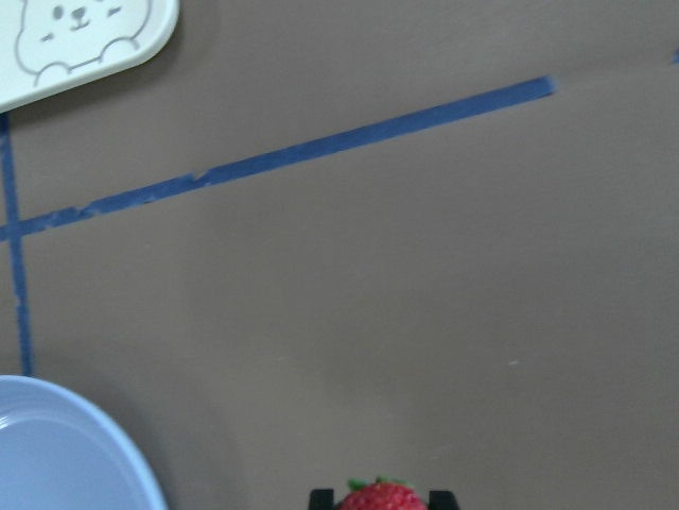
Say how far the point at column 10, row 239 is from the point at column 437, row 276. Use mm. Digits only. 269
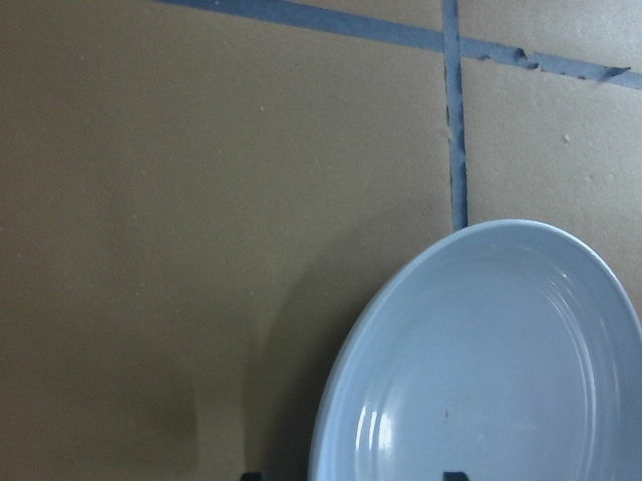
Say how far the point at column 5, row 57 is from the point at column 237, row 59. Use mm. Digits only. 76
